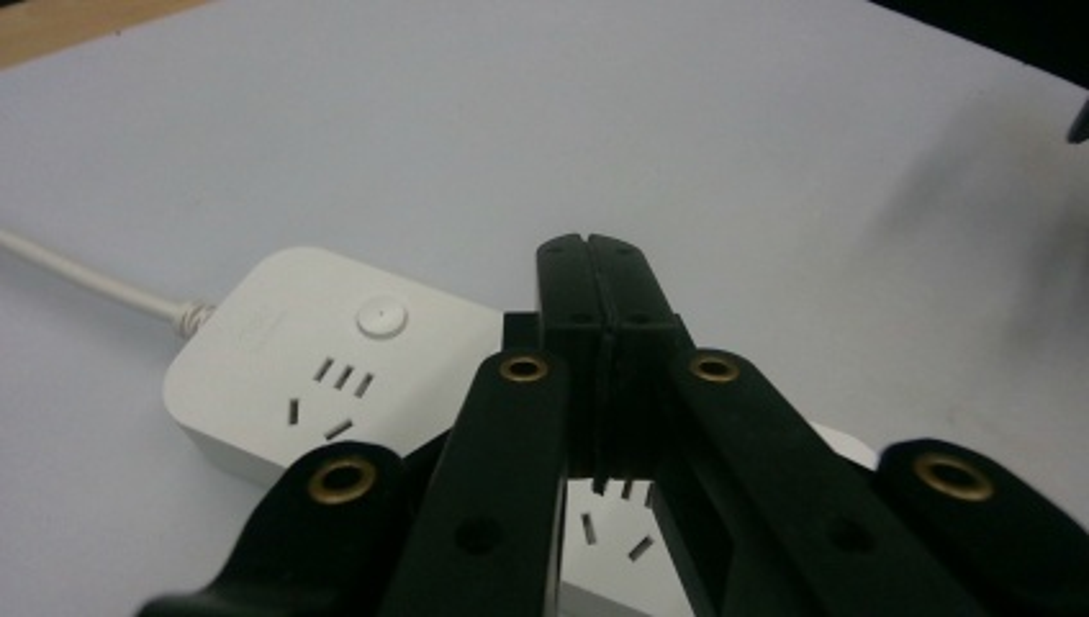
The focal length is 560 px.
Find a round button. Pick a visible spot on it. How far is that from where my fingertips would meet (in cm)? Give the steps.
Where the fingertips would meet: at (569, 284), depth ≈ 10.8 cm
Round button: at (383, 314), depth ≈ 17.0 cm
Forward = object depth - fingertip depth = 17.0 - 10.8 = 6.2 cm
Right of the fingertips ≈ -5.4 cm
Down from the fingertips ≈ 0.6 cm
Straight-line distance = √(forward² + right² + down²) = √(6.2² + (-5.4)² + 0.6²) = 8.2 cm
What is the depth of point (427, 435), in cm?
15.1
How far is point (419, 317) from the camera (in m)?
0.173
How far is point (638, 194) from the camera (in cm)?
26.4
